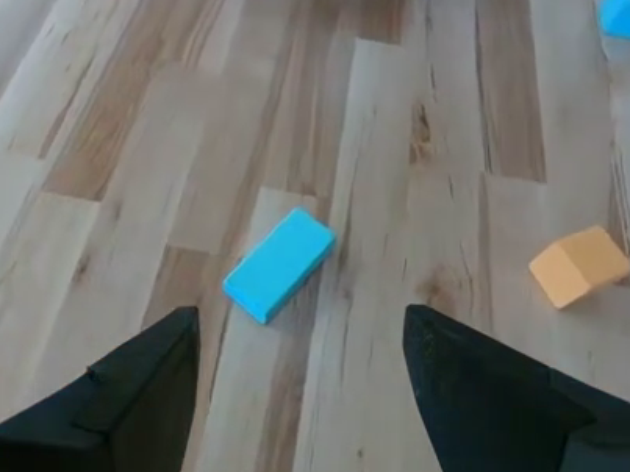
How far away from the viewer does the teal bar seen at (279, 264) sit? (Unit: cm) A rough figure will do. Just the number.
26
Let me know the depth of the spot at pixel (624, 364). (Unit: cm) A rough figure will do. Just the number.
28
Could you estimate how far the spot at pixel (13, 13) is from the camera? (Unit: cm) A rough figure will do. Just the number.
34
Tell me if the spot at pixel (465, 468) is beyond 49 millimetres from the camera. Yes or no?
yes
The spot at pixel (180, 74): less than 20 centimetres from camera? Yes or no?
no
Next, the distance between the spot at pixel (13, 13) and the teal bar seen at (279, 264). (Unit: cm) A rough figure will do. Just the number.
28
